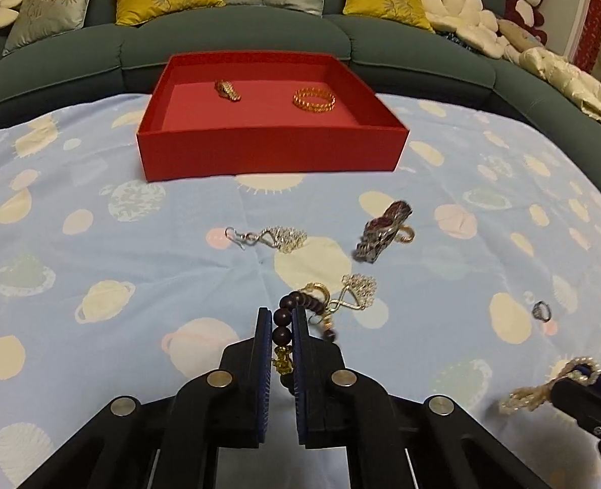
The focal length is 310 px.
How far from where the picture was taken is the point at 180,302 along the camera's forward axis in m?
0.18

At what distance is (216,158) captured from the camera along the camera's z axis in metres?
0.25

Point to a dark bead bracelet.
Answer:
(283, 330)

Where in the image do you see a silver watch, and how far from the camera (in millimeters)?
[381, 233], 237 millimeters

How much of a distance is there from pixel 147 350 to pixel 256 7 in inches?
48.67

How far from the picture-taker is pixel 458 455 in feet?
0.16

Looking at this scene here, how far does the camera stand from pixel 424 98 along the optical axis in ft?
3.41

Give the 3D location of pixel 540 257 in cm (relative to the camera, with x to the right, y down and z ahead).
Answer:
(25.3, 1.5, 25.8)

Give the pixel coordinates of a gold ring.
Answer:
(317,292)

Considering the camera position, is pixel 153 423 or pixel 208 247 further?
pixel 208 247

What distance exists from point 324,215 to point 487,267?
150mm

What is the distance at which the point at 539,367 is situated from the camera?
0.18m

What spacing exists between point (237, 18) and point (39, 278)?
38.88 inches

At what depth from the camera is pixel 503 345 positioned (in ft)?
0.62

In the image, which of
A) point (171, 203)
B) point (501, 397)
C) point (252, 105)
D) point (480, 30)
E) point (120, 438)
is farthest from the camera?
point (480, 30)

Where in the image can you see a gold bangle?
(313, 99)

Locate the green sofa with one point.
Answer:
[232,42]

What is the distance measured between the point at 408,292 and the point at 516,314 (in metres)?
0.10

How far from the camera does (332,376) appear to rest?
0.08 metres

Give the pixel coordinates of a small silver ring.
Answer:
(542, 311)

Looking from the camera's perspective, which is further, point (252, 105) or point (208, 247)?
point (252, 105)

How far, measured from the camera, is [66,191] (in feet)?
0.76

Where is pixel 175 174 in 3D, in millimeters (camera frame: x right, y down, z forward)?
(-108, -61, 252)
